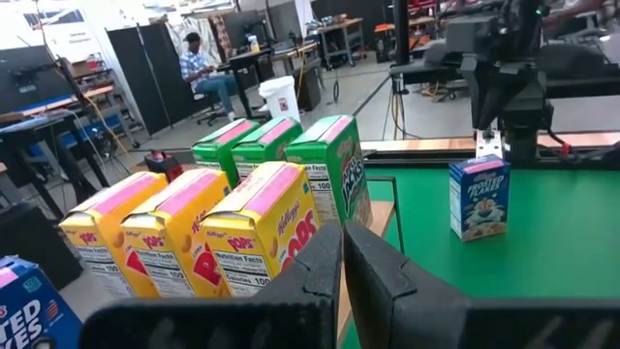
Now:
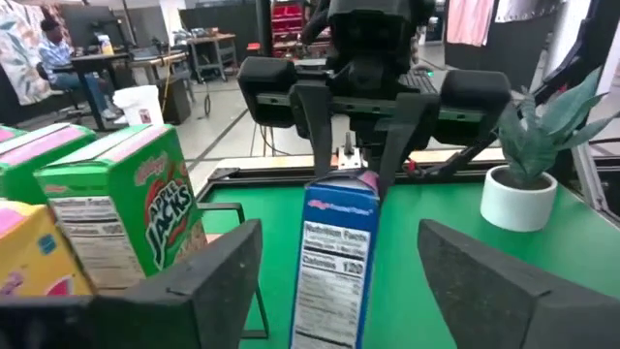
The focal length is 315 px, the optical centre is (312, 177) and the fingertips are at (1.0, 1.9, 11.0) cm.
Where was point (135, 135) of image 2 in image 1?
[333, 124]
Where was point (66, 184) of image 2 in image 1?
[300, 156]
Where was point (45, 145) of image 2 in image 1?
[278, 131]
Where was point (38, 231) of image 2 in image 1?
[303, 180]
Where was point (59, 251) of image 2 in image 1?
[309, 193]
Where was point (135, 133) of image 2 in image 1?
[333, 122]
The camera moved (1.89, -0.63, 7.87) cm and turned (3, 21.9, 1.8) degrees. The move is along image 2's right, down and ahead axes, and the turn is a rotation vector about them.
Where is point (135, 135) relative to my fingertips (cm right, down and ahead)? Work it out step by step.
In image 1: (333, 124)
Lens distortion: small
With the camera's turn undone = (333, 124) rotated by (-3, -21.9, -1.8) degrees = (208, 140)
Disparity in x = 208 - 135 = 73 px
Pixels from centre = 208 - 312 = -104 px
Depth = (focal length * move right - pixels from centre * move ahead) / disparity = (315 * 1.89 - (-104) * 7.87) / 73 = (595.35 - (-818.48)) / 73 = 1413.83 / 73 = 19.4 cm
Right of the camera: about -11.1 cm
Down from the camera: about -2.6 cm
From the fingertips = (right, down, depth) - fingertips = (-11.1, -2.6, 19.4) - (1.0, 1.9, 11.0) = (-12.1, -4.5, 8.4) cm
Between the fingers? no
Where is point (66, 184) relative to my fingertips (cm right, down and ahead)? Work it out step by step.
In image 1: (300, 156)
Lens distortion: small
With the camera's turn undone = (300, 156) rotated by (-3, -21.9, -1.8) degrees = (171, 174)
Disparity in x = 171 - 66 = 105 px
Pixels from centre = 171 - 312 = -141 px
Depth = (focal length * move right - pixels from centre * move ahead) / disparity = (315 * 1.89 - (-141) * 7.87) / 105 = (595.35 - (-1109.67)) / 105 = 1705.02 / 105 = 16.2 cm
Right of the camera: about -12.9 cm
Down from the camera: about 0.4 cm
From the fingertips = (right, down, depth) - fingertips = (-12.9, 0.4, 16.2) - (1.0, 1.9, 11.0) = (-13.9, -1.5, 5.2) cm
Between the fingers? no
